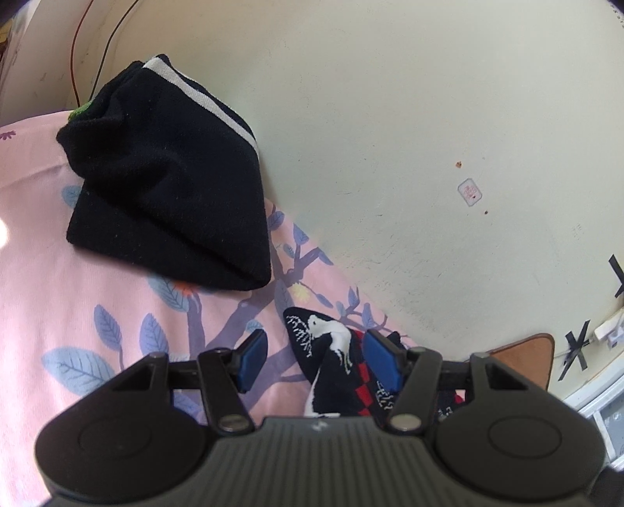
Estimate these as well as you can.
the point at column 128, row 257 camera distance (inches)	5.7
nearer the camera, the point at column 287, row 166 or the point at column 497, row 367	point at column 497, row 367
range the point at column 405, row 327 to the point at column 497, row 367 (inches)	13.3
